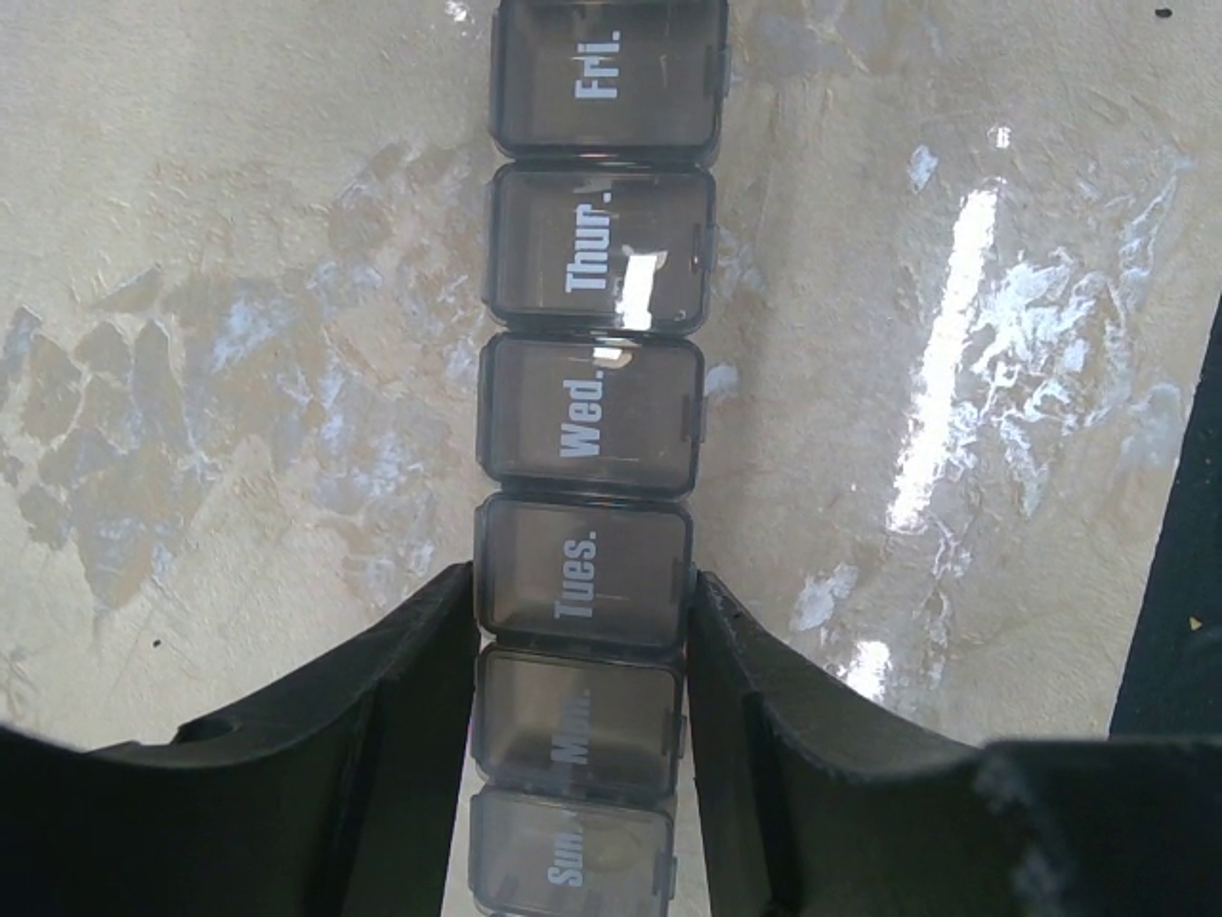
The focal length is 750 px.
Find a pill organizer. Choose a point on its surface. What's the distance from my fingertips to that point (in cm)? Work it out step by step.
Where the fingertips would meet: at (582, 587), depth ≈ 14.8 cm
Pill organizer: at (600, 249), depth ≈ 12.5 cm
Forward = object depth - fingertip depth = 12.5 - 14.8 = -2.3 cm
Right of the fingertips ≈ 0.4 cm
Down from the fingertips ≈ -6.1 cm
Straight-line distance = √(forward² + right² + down²) = √((-2.3)² + 0.4² + (-6.1)²) = 6.5 cm
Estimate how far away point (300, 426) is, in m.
0.203
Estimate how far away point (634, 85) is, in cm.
12.1
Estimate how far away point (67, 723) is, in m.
0.217
